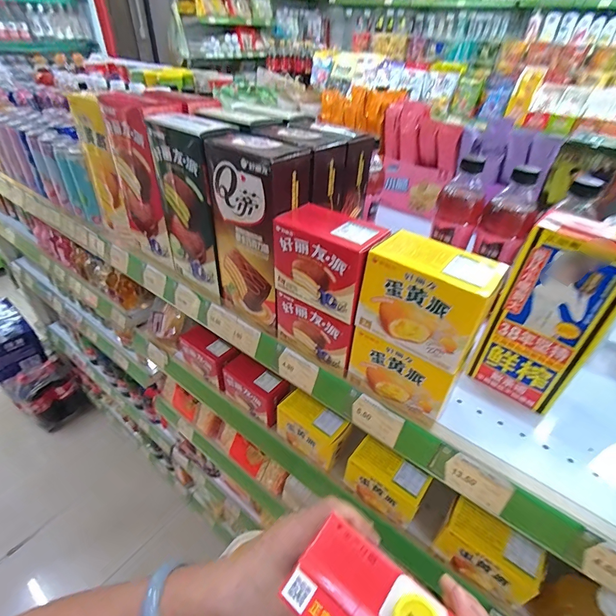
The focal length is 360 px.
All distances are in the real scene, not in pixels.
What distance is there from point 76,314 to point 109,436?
26.83 inches

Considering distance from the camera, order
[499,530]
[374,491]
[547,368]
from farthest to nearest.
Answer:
[374,491] → [499,530] → [547,368]

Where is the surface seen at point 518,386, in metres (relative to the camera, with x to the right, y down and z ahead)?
(0.236, 0.087, 0.400)

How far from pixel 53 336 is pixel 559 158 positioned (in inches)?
72.53

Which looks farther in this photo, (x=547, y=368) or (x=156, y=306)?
(x=156, y=306)

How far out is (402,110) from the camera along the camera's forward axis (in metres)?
0.711

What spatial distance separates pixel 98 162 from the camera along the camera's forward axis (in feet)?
1.985

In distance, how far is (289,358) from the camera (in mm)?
464

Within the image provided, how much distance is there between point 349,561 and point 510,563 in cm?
32.3

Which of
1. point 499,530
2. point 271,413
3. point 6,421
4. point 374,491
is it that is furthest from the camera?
point 6,421

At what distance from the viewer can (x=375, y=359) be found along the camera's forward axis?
0.379 meters

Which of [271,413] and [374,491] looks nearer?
[374,491]

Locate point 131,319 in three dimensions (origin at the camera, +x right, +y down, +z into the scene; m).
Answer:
(-0.407, 0.027, 0.836)

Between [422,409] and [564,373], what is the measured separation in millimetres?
147

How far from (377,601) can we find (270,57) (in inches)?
109.56

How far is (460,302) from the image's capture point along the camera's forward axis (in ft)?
0.947

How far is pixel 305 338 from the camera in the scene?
1.435 ft

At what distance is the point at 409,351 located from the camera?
345 millimetres

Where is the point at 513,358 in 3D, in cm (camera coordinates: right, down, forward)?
(22.4, 5.5, 39.1)

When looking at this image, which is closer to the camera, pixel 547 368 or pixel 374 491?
pixel 547 368

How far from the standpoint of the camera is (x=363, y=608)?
0.209m

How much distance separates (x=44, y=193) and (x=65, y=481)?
127.4 centimetres

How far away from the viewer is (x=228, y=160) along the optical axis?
0.385 meters
